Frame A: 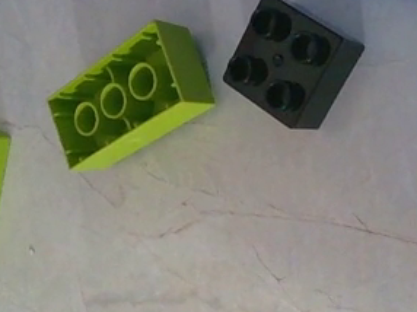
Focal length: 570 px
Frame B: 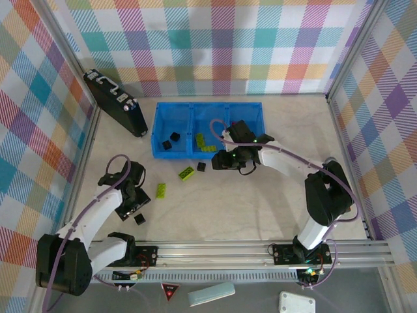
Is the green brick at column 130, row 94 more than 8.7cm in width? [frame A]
No.

